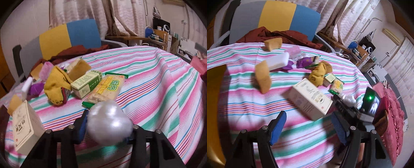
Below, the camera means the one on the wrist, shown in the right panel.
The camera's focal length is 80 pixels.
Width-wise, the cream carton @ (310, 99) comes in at 0.10 metres.
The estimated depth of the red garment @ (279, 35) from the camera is 0.45 metres.
